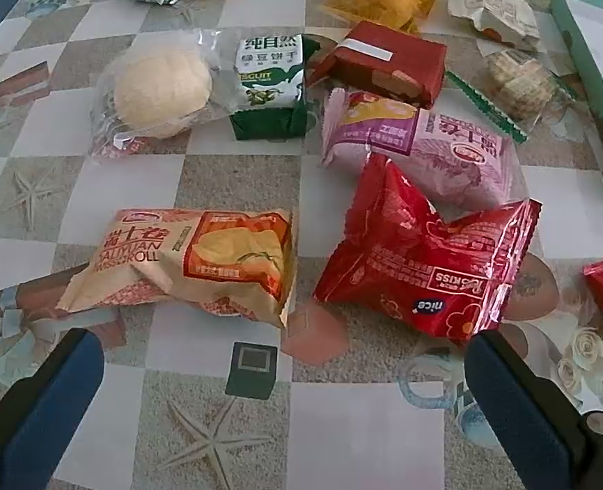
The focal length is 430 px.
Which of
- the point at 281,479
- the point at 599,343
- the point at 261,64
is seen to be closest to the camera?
the point at 281,479

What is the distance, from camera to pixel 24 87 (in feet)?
0.872

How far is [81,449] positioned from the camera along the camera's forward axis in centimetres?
16.0

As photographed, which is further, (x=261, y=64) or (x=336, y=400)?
(x=261, y=64)

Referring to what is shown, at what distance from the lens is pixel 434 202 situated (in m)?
0.201

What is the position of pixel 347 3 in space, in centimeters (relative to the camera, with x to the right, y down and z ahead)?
(3.3, -16.5, 25.9)

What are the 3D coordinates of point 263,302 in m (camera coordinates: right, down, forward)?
(-0.014, 0.022, 0.160)

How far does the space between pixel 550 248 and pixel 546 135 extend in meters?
0.084

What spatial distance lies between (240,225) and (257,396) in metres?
0.073

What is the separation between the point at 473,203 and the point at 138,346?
6.69 inches

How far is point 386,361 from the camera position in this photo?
0.590ft

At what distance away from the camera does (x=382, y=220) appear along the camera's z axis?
171 millimetres

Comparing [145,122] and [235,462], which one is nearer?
[235,462]

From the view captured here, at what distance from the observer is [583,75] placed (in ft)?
0.846

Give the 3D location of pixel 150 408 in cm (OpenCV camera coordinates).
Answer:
(-6.5, 7.3, 17.1)

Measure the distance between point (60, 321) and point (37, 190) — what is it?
8.9 centimetres

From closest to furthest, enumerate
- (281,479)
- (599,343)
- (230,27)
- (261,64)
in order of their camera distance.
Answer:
(281,479)
(599,343)
(261,64)
(230,27)

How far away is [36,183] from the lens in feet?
0.741

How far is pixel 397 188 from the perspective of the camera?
17.7cm

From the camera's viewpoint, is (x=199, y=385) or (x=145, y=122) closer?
(x=199, y=385)

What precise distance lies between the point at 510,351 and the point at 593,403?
129mm

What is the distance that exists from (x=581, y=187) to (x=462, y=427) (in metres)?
0.163

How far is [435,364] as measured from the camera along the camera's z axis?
0.586 ft
